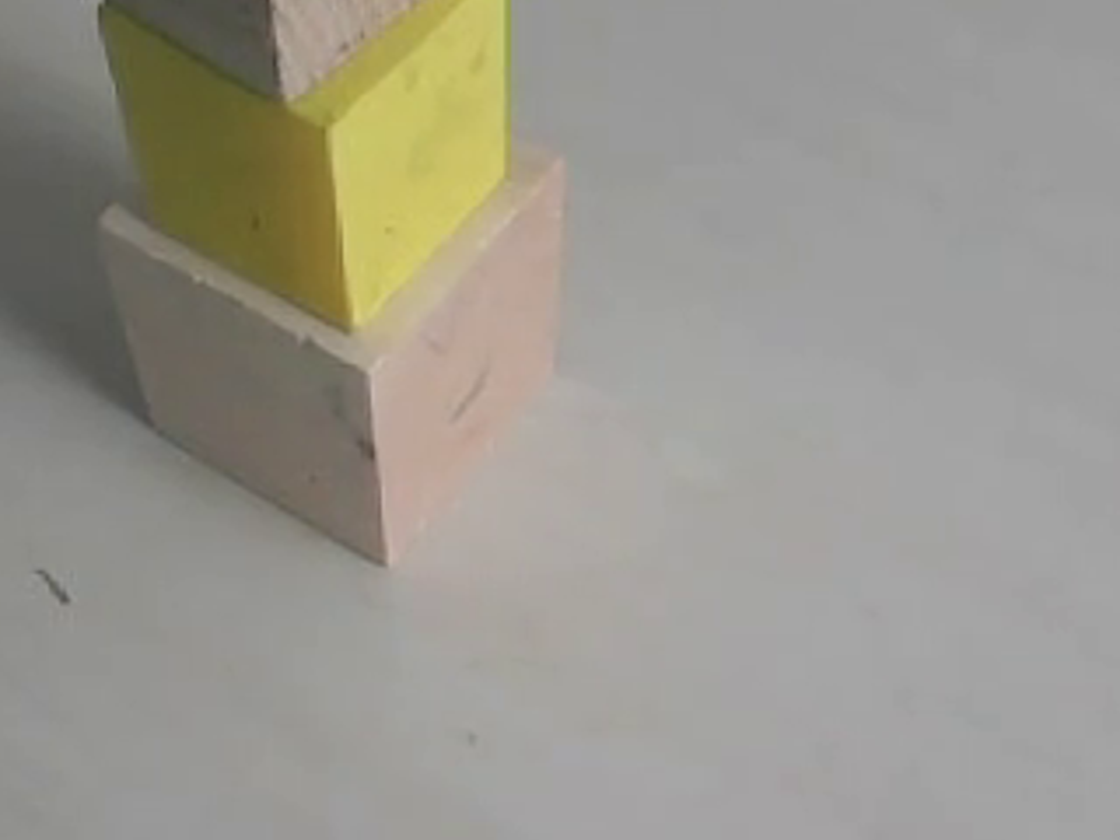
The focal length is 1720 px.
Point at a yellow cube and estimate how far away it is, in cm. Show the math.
Location: (323, 194)
Edges: (145, 183), (506, 115)
Size in pixels = √((506 - 145)² + (183 - 115)²) = 367 px
Physical size ≈ 8.1 cm
Distance from the camera = focal length · physical size / size in pixels = 1720 · 8.1 / 367 = 38.0 cm
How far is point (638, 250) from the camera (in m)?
0.500
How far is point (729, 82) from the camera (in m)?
0.536
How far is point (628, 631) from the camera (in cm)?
43.4
